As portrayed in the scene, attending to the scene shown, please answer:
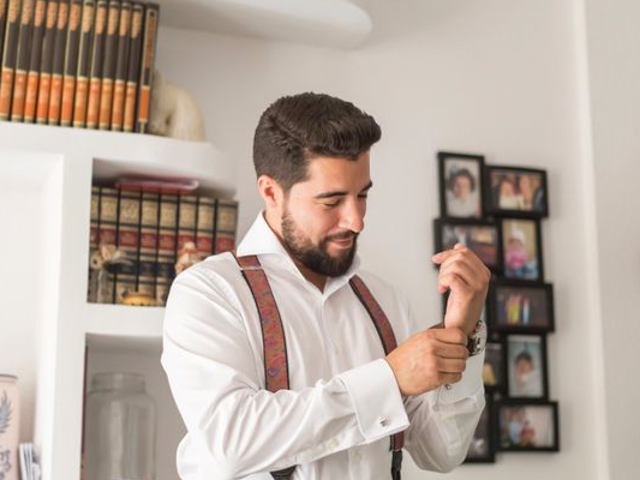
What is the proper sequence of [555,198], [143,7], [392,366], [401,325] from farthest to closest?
1. [555,198]
2. [143,7]
3. [401,325]
4. [392,366]

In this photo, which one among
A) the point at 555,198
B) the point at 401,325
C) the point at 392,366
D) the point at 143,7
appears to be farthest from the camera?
the point at 555,198

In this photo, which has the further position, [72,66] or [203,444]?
[72,66]

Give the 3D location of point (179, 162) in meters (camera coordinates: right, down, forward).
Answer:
(-0.31, -0.17, 2.73)

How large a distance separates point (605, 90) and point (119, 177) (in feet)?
4.54

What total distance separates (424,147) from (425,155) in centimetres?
2

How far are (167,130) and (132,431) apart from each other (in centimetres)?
69

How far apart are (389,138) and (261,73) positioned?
1.22ft

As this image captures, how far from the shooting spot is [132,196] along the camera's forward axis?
2.78 meters

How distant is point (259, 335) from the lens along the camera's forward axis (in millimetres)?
2080

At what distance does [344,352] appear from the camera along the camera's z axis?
85.6 inches

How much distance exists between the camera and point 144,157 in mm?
2701

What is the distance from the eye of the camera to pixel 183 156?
9.00 ft

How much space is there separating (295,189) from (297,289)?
0.18 meters

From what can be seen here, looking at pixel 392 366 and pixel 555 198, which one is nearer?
pixel 392 366

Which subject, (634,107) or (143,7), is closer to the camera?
(143,7)

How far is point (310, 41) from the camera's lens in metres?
3.16

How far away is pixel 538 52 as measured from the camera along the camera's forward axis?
11.2ft

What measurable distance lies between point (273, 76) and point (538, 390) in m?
1.06

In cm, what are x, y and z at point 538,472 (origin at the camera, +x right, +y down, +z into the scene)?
(56, 60, 318)

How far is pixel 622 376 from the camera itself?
127 inches

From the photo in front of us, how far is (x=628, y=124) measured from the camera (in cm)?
337

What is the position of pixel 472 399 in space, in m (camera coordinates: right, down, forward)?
(0.26, 0.27, 2.13)
